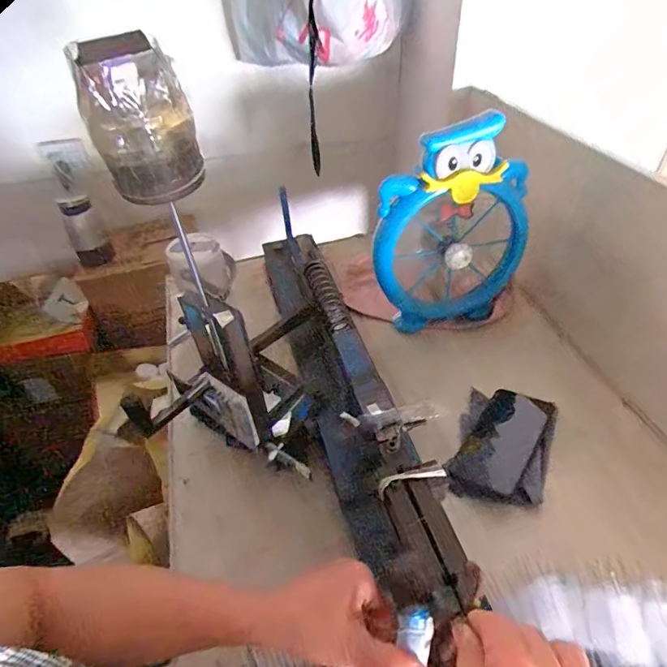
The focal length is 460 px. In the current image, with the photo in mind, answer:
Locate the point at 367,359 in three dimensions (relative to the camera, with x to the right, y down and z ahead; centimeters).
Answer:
(4.0, 3.0, 54.1)

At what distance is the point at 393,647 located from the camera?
0.320 metres

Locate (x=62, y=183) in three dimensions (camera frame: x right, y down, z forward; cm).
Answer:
(-68.6, -37.8, 115.7)

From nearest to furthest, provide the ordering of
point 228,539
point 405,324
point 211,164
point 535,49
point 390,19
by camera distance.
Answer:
point 228,539
point 405,324
point 390,19
point 535,49
point 211,164

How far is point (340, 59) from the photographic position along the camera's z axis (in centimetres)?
89.4

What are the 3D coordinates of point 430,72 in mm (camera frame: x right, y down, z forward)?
(238, -640, 1123)

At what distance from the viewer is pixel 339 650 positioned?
319 mm

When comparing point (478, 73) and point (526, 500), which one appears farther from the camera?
point (478, 73)

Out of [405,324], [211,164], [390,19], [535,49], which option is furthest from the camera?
[211,164]

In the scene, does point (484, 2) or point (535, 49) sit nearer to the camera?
point (484, 2)

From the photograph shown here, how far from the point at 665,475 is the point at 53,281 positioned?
52.73 inches

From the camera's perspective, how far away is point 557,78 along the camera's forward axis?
3.536 feet

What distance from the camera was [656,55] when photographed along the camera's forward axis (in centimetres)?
118.7

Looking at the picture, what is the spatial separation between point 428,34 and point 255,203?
707 mm

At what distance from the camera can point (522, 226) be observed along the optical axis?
2.180 feet

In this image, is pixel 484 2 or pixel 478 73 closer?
pixel 484 2

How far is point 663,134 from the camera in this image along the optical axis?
1372 millimetres

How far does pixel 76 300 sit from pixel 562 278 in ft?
3.779

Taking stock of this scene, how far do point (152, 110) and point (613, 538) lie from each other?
695 millimetres

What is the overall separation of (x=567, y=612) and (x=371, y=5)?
89.2 cm

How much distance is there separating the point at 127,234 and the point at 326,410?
0.860m

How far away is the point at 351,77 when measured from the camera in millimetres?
1046

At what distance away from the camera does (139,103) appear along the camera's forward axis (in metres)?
0.259
